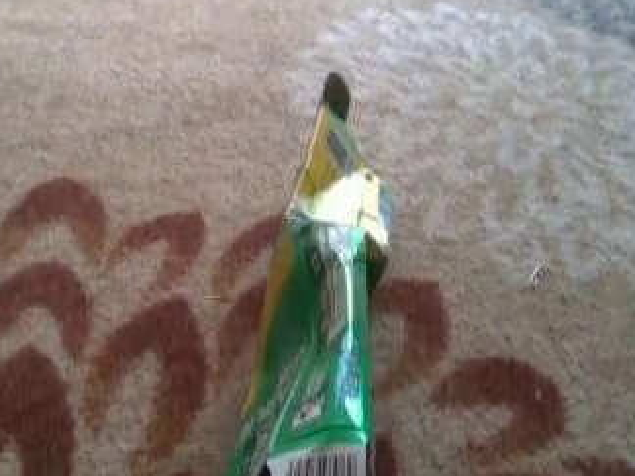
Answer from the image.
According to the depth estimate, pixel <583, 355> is 306 millimetres from the camera.
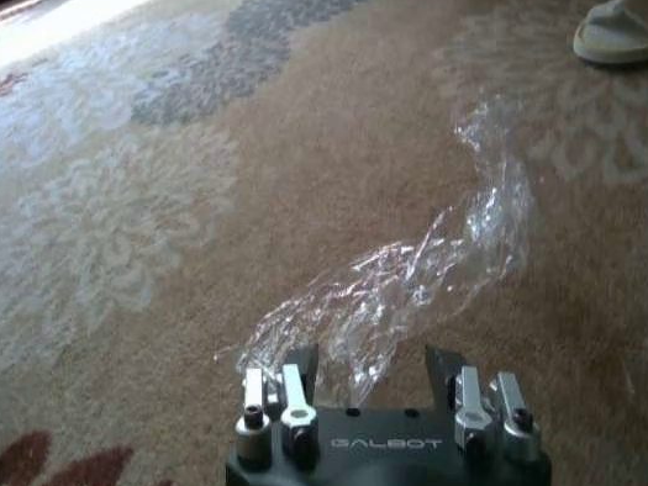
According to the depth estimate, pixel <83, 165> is 582 millimetres from the camera.
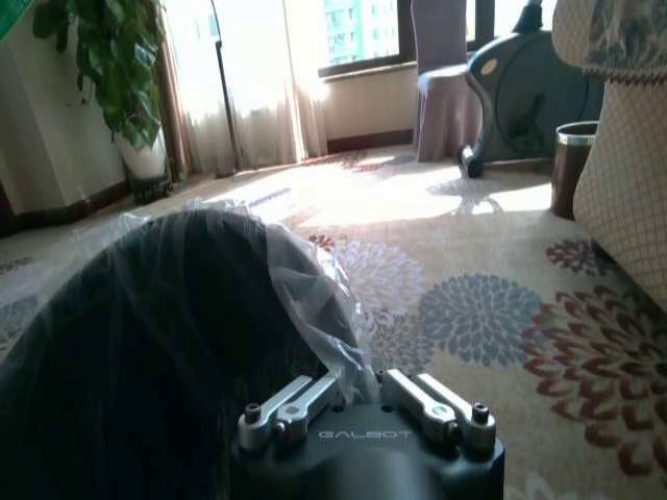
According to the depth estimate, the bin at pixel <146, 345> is 196 millimetres from the camera.
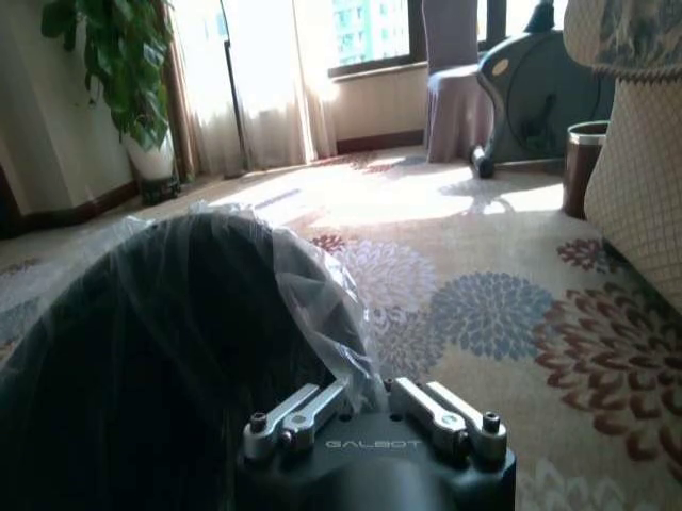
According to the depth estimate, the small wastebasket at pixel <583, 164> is 1349 millimetres from the camera.
